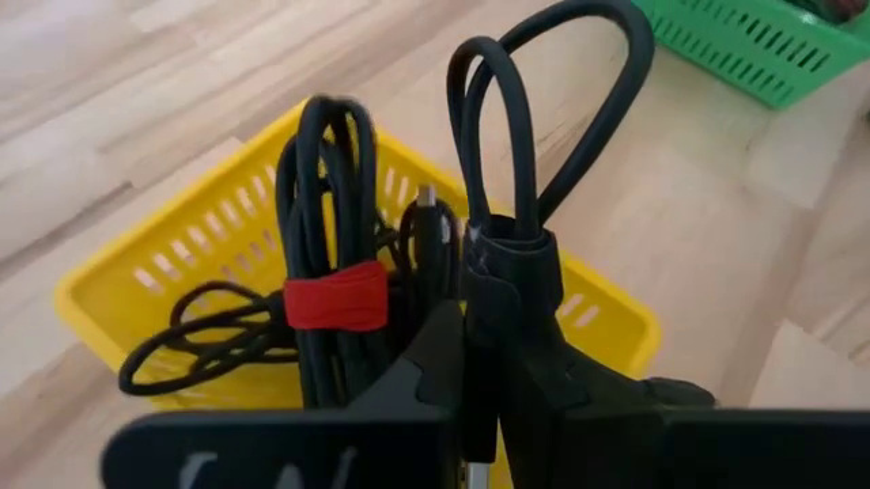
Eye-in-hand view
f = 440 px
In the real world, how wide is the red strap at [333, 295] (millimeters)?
I'd estimate 16 mm.
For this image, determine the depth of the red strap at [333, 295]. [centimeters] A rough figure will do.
The red strap at [333, 295] sits about 12 cm away.
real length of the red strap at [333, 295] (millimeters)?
Estimated 28 mm.
